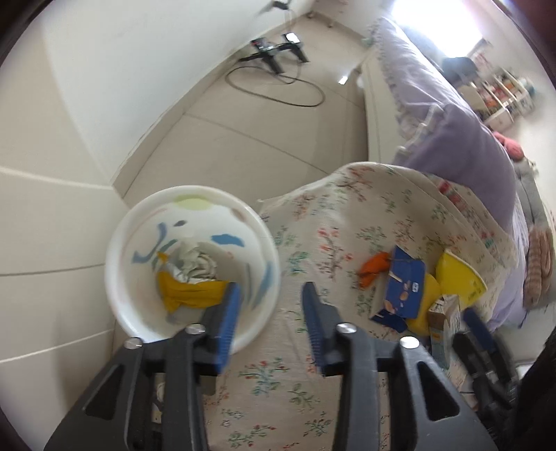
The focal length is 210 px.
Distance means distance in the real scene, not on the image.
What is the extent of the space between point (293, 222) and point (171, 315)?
0.241 meters

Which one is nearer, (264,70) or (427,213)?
(427,213)

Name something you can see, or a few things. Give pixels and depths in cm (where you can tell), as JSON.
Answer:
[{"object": "yellow wrapper", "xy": [187, 295], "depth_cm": 30.8}, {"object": "orange wrapper", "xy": [374, 269], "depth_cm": 23.1}, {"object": "looped cable", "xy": [278, 86]}, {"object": "small carton", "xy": [444, 312], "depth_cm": 19.6}, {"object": "blue box", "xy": [405, 288], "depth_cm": 23.4}, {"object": "floral-cloth table", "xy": [330, 215], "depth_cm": 24.3}]

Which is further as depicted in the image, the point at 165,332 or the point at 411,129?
the point at 411,129

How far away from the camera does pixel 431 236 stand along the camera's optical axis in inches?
10.98

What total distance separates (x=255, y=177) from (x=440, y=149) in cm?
47.8

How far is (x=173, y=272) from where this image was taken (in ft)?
0.990

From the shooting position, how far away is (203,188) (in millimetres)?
219

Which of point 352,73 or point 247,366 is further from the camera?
point 352,73

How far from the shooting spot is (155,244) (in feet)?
0.891

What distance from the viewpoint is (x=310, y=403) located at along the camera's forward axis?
0.176 meters

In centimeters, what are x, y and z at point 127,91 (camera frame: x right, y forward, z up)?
(-28.5, 27.5, 28.1)

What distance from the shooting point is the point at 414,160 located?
0.852 ft

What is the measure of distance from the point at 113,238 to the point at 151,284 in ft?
0.423

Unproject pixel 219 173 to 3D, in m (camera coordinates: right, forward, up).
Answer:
(-0.145, 0.561, 0.166)

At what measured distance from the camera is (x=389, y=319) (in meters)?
0.221

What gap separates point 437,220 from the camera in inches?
9.91

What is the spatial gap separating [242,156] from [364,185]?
0.420 metres
